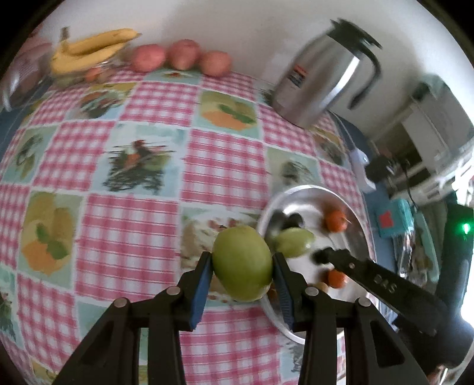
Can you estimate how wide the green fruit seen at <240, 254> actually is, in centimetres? ~3.4 centimetres.
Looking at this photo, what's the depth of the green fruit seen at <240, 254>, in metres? ~0.098 metres.
